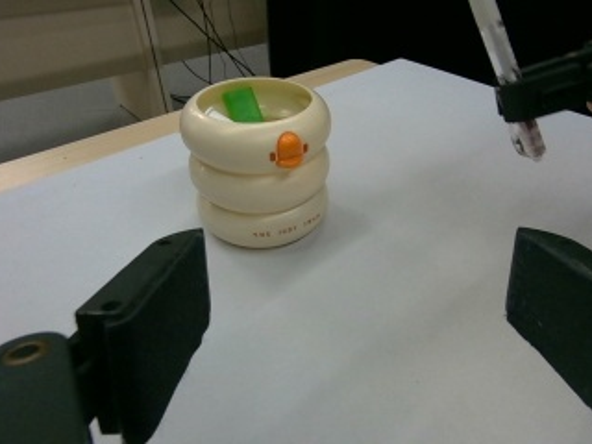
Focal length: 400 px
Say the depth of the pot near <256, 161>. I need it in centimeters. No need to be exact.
Close to 25 centimeters.
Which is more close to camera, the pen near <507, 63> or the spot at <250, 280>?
Looks like the pen near <507, 63>.
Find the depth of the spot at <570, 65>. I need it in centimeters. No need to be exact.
Depth: 20 centimeters.
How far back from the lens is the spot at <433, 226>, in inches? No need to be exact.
The spot at <433, 226> sits about 13 inches away.
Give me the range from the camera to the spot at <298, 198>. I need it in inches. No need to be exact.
11 inches, roughly.
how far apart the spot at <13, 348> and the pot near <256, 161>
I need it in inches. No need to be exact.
Estimated: 7 inches.
